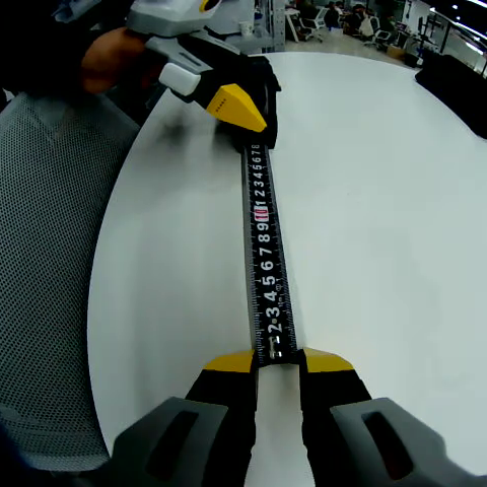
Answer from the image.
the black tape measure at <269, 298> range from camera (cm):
12.6
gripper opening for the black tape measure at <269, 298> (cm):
2.4
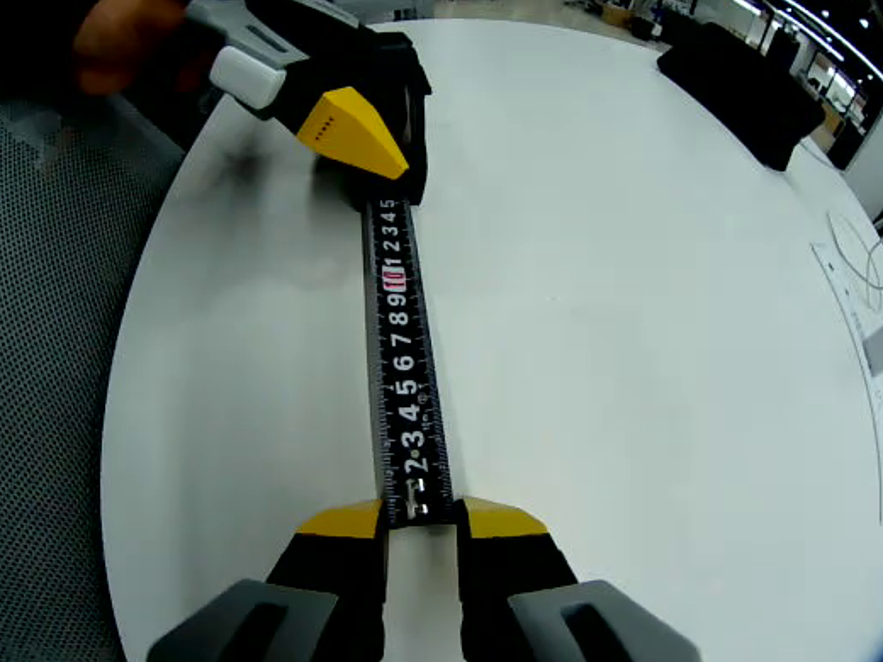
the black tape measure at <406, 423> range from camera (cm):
12.6
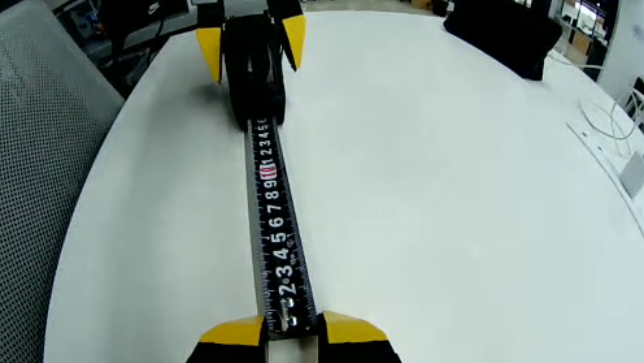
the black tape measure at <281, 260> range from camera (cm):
13.9
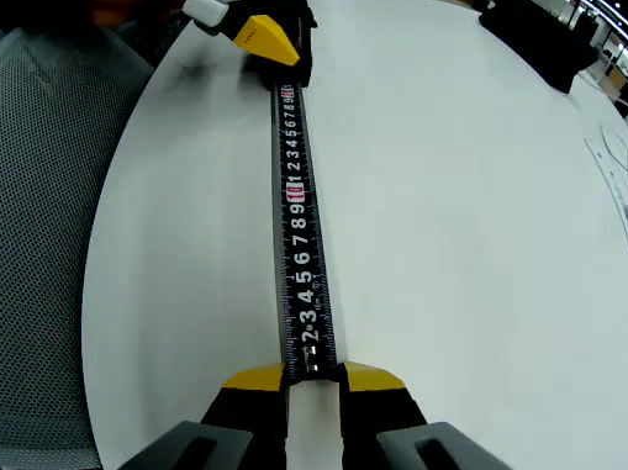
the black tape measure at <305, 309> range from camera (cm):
12.3
